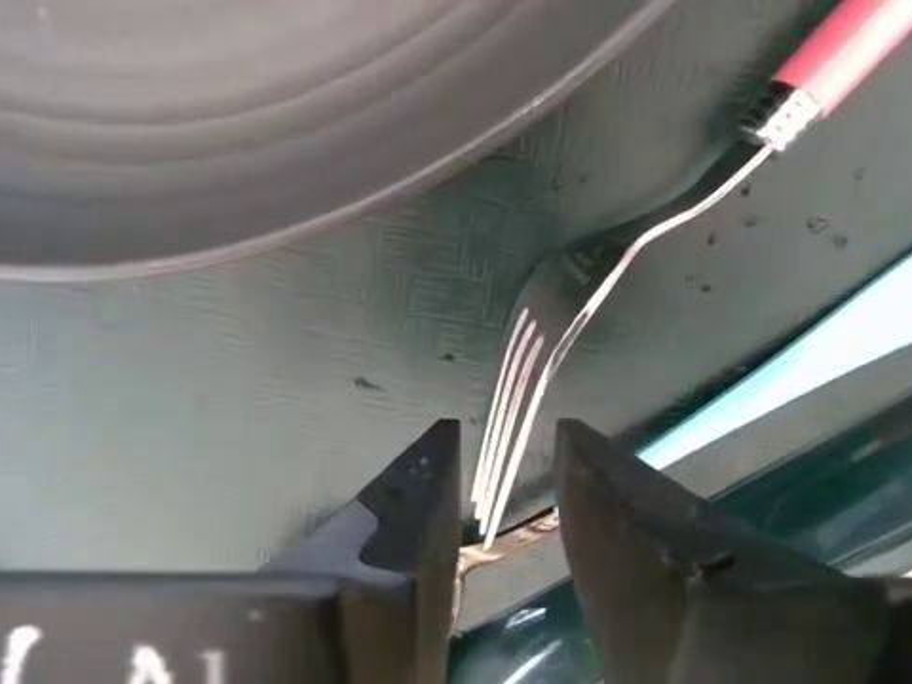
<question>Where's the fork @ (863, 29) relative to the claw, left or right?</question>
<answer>Should be right.</answer>
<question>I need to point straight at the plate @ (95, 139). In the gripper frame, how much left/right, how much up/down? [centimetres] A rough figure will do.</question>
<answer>You'd move 8 cm left and 5 cm up.</answer>
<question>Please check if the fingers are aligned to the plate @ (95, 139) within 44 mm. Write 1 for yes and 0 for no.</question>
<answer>0</answer>
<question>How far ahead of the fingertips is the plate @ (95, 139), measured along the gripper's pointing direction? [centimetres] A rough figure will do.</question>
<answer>Roughly 3 cm ahead of the tips.</answer>
